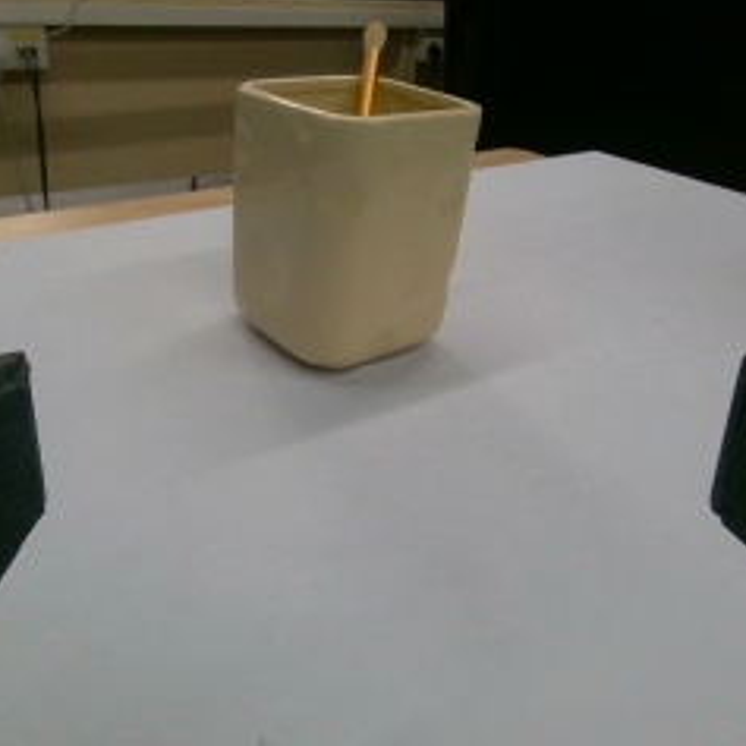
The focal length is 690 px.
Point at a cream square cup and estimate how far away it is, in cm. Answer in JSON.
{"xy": [347, 184], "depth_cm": 25.9}
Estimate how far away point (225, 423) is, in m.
0.275
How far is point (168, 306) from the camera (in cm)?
35.6
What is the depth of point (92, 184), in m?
1.639
